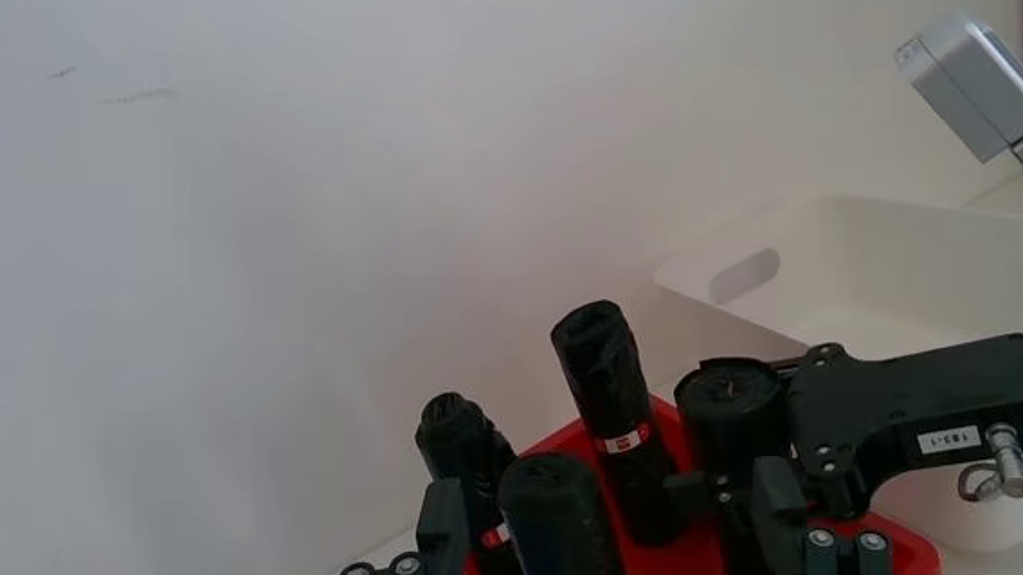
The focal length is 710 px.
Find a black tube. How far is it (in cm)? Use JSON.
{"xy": [595, 341], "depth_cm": 39.4}
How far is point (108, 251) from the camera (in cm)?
41.8
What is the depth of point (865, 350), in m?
0.590
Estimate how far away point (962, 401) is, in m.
0.259
